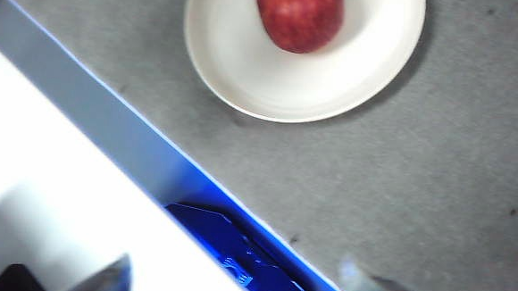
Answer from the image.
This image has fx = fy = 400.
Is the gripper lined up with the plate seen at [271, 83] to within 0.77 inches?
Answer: no
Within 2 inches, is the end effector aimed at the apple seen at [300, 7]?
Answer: no
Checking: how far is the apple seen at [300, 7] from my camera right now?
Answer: 11.8 inches
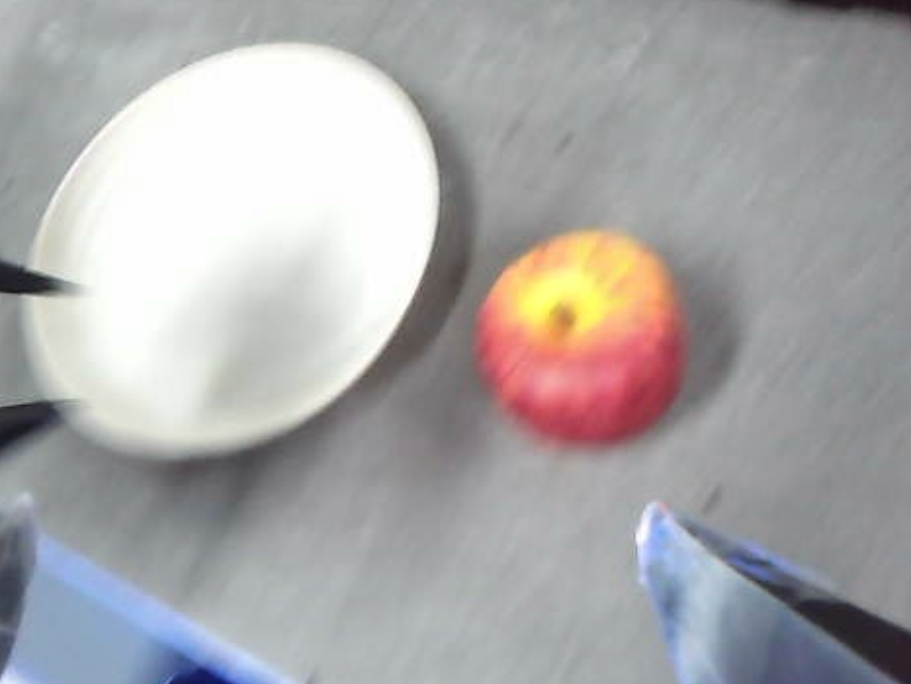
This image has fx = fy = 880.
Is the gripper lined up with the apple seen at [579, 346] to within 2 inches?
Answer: no
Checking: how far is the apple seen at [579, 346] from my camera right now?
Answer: 11.4 inches
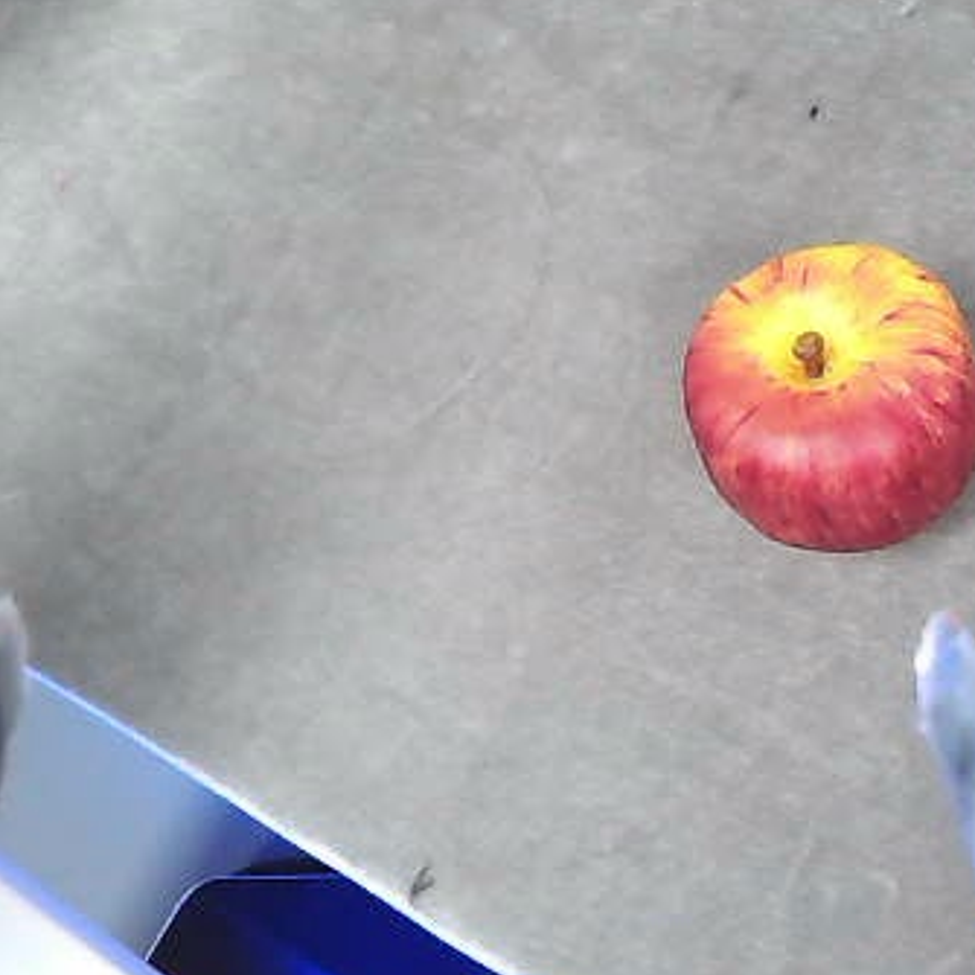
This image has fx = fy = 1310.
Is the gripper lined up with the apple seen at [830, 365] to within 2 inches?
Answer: no
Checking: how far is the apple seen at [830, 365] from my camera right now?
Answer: 11.9 inches
